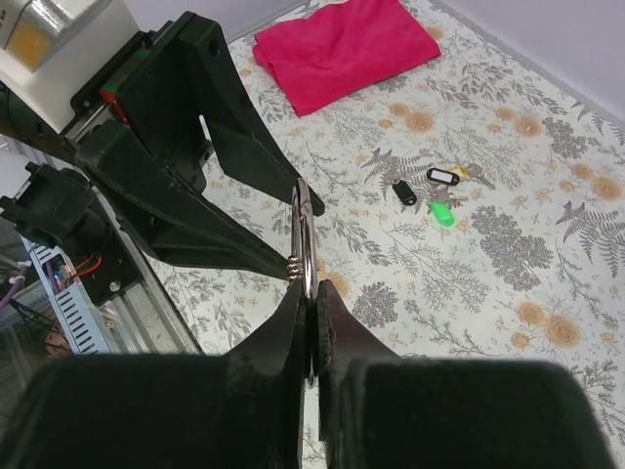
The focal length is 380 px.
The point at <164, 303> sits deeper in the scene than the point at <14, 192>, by 0.096 meters.
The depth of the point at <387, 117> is 0.626 meters.
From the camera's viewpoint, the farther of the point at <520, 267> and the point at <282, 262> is the point at <520, 267>.
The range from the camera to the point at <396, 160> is 0.588 meters.
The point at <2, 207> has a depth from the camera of 0.398 meters.
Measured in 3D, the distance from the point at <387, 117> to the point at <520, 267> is 0.308 meters.
